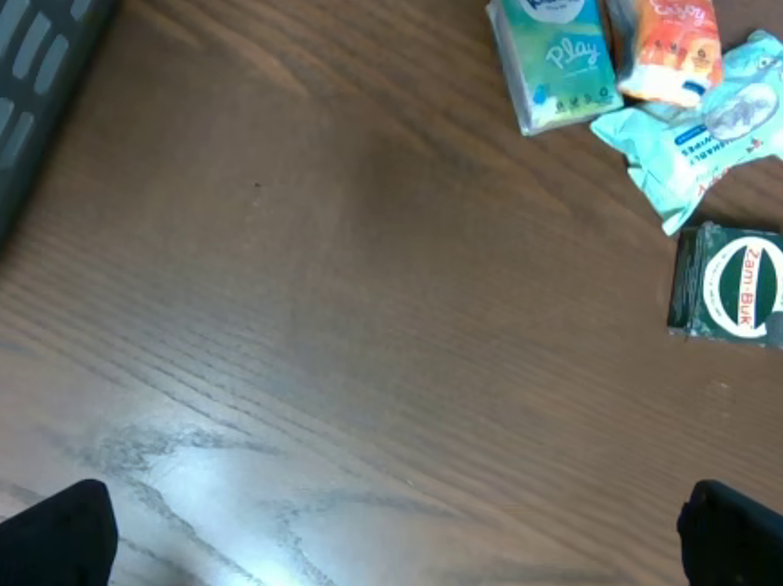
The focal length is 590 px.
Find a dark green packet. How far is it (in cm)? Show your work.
Pixel: (736, 264)
Endpoints: (727, 341), (743, 230)
Size in pixels = √((743 − 727)² + (341 − 230)²) = 112 px
True size ≈ 6.2 cm
Distance from the camera = focal length × true size ÷ size in pixels = 590 × 6.2 ÷ 112 = 32.7 cm
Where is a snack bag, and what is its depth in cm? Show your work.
Pixel: (664, 18)
Endpoints: (618, 47), (719, 40)
Size in pixels = √((719 − 618)² + (47 − 40)²) = 101 px
True size ≈ 4.9 cm
Distance from the camera = focal length × true size ÷ size in pixels = 590 × 4.9 ÷ 101 = 28.6 cm
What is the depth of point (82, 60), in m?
0.293
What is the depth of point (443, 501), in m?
0.332
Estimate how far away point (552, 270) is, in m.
0.335
